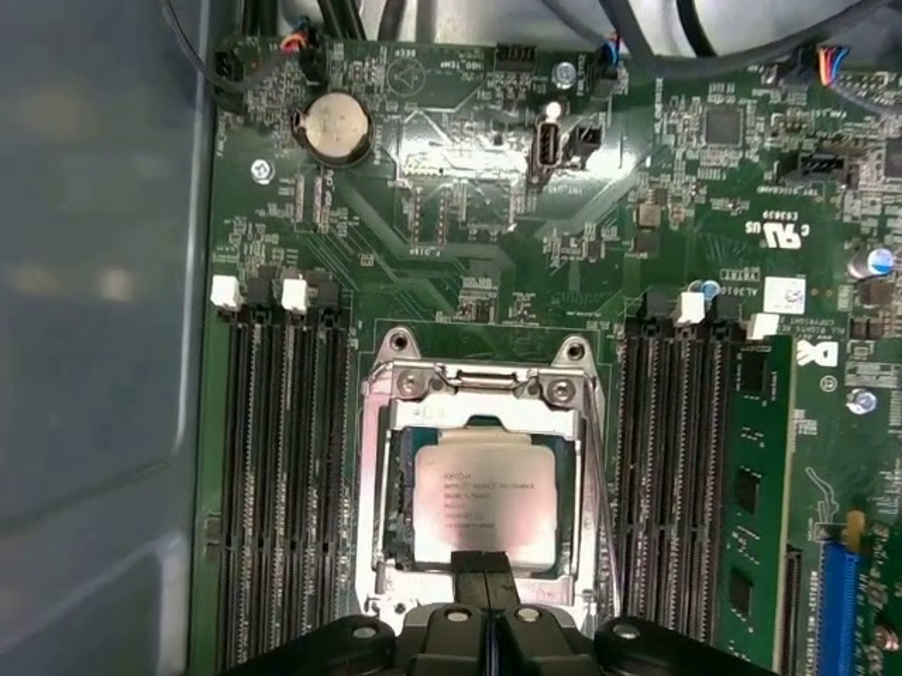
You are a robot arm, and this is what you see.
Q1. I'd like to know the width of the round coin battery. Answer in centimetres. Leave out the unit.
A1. 2.3

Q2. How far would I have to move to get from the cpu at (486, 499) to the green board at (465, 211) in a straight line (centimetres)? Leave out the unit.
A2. 9.0

